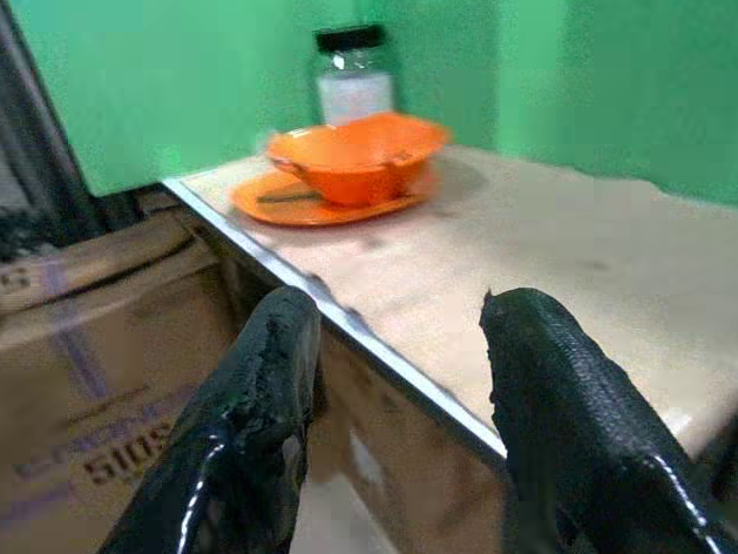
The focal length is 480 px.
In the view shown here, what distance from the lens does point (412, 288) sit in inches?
13.00

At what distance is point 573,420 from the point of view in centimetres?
6.3

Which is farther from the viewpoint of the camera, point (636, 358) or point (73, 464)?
point (73, 464)

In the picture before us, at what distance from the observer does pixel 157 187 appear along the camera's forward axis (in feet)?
2.228

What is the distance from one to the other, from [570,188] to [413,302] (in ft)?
0.766

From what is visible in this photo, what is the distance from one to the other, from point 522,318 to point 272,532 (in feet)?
0.168

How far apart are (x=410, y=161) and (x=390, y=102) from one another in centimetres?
27.0

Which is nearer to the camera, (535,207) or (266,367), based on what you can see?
(266,367)

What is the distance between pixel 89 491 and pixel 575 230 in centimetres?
82.5

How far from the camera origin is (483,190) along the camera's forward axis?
18.46 inches

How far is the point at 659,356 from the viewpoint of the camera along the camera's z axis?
249 millimetres

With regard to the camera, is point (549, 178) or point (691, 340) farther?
point (549, 178)

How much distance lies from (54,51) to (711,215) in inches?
27.47

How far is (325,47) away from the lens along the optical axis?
2.004 ft

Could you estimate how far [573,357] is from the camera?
7.0 cm

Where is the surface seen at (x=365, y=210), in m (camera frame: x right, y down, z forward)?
(-0.003, -0.060, 0.431)

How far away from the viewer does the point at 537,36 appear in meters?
0.471

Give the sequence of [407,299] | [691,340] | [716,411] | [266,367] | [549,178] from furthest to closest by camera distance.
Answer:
[549,178]
[407,299]
[691,340]
[716,411]
[266,367]

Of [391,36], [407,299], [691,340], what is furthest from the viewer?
[391,36]

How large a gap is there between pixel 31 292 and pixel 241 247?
1.939 feet

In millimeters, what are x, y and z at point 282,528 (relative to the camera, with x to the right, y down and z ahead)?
(-12, 36, 69)

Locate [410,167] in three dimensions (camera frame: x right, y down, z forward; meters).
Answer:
(0.036, -0.097, 0.423)

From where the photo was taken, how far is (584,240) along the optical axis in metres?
0.366
